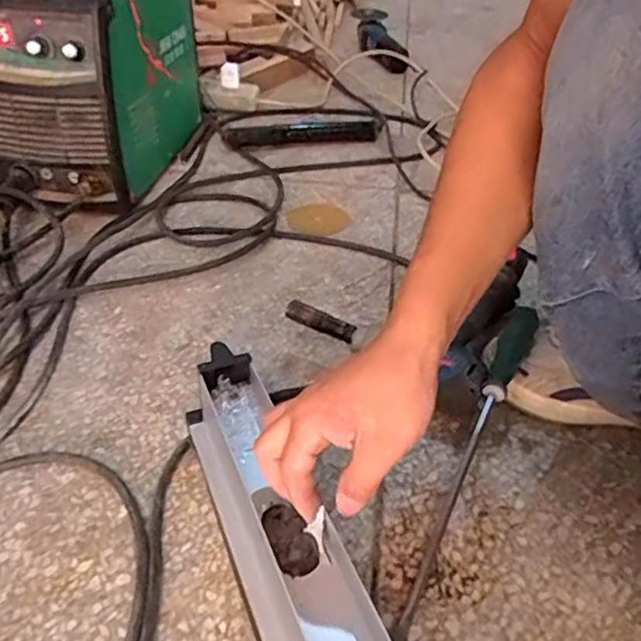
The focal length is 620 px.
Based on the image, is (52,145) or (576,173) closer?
(576,173)

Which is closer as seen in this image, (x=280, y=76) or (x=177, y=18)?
(x=177, y=18)

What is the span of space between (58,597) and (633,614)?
1.436 feet

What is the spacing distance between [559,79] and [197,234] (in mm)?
644

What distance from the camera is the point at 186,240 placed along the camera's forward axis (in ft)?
2.899

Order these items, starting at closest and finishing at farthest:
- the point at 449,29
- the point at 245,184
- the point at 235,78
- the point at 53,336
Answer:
the point at 53,336 < the point at 245,184 < the point at 235,78 < the point at 449,29

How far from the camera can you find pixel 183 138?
1140mm

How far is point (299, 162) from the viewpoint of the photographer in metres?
1.108

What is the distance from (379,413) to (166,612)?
0.761 ft

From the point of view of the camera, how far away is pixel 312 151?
1.132m

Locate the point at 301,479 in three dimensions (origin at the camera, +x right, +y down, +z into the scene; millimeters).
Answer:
(-13, 109, 425)

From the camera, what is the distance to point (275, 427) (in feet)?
1.471

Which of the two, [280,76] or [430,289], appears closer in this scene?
[430,289]

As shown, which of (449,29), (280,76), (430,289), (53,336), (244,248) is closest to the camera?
(430,289)

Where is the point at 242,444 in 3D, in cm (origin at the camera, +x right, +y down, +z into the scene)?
(-6.6, 10.6, 52.7)

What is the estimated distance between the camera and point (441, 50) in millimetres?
1724

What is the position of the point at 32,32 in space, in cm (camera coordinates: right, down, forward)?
(-38.4, -38.5, 82.6)

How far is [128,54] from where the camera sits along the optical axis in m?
0.872

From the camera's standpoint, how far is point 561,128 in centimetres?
34.5

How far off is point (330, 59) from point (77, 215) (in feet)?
3.103

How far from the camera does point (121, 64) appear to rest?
85.7 cm

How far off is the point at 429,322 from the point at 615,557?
0.273m

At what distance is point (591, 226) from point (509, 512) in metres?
0.275
